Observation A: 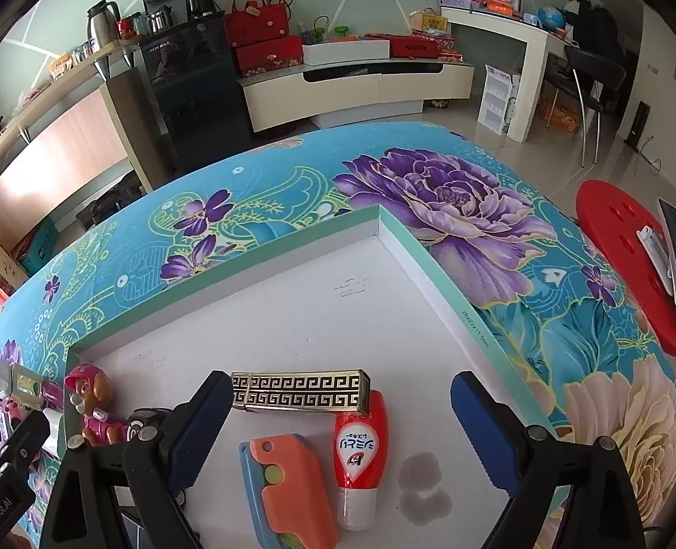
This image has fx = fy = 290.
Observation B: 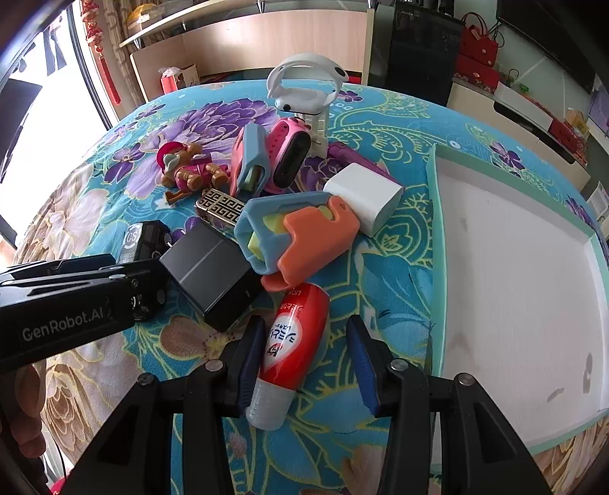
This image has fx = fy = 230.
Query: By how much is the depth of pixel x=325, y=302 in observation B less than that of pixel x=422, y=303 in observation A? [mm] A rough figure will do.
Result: 73
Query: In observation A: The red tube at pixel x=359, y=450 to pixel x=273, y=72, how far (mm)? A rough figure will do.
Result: 1387
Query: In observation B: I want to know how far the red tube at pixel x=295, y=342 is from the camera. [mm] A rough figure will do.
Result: 99
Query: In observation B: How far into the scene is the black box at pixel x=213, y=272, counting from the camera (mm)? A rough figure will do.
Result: 111
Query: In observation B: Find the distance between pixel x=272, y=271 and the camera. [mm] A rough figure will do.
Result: 105
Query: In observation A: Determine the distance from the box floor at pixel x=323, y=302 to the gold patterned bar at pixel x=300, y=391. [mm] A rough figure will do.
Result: 75
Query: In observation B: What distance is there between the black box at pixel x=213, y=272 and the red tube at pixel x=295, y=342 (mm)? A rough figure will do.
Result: 52
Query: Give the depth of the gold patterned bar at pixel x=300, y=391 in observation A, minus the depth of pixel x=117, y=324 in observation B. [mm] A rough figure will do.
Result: 41
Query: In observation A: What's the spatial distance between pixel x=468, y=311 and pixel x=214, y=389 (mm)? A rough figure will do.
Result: 139
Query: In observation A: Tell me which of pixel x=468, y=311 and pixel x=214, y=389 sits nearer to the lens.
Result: pixel x=214, y=389
